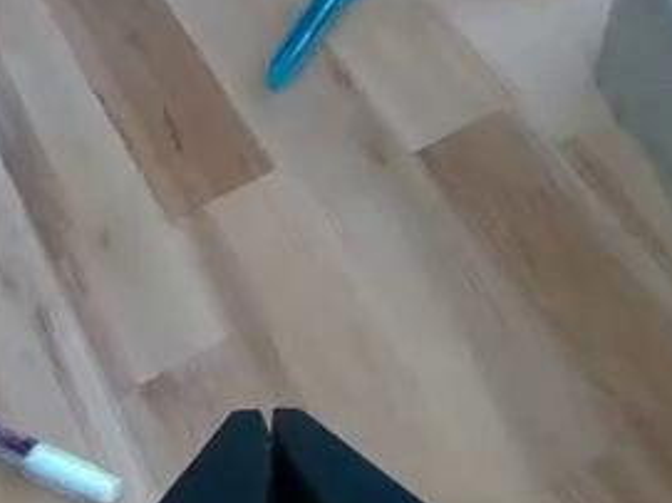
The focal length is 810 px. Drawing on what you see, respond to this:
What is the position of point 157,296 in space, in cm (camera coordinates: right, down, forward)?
(-6.1, 1.5, 26.7)

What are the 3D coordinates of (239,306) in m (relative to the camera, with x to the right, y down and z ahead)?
(-0.033, 0.018, 0.266)

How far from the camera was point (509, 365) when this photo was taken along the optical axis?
0.258 meters

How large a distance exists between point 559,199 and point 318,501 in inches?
8.88

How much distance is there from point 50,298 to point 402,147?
0.441ft

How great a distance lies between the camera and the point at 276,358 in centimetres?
25.7

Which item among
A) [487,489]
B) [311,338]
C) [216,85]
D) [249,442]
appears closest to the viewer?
[249,442]

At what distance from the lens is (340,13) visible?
0.324 meters

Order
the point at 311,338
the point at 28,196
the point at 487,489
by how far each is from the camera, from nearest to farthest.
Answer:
the point at 487,489, the point at 311,338, the point at 28,196

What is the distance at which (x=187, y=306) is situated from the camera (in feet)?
0.870

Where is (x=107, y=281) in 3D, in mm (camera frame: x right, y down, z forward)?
(-79, 10, 269)

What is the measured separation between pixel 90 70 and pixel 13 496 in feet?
0.549

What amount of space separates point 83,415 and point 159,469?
31 mm

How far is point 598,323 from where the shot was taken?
265 mm

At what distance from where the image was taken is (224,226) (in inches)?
11.01

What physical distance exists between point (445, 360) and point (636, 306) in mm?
62

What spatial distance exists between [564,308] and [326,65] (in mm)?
124

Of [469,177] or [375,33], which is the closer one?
[469,177]

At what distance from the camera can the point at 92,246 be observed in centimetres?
27.5

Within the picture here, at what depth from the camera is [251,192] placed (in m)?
0.286

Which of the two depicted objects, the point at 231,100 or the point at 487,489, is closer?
the point at 487,489

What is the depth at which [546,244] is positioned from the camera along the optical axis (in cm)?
27.8

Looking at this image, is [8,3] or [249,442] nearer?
[249,442]
